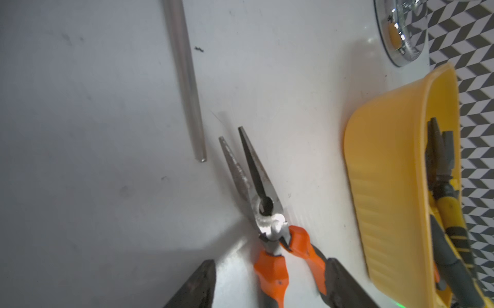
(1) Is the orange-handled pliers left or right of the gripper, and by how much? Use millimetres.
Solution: 10 mm to the right
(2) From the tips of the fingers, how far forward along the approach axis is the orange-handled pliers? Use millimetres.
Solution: 22 mm
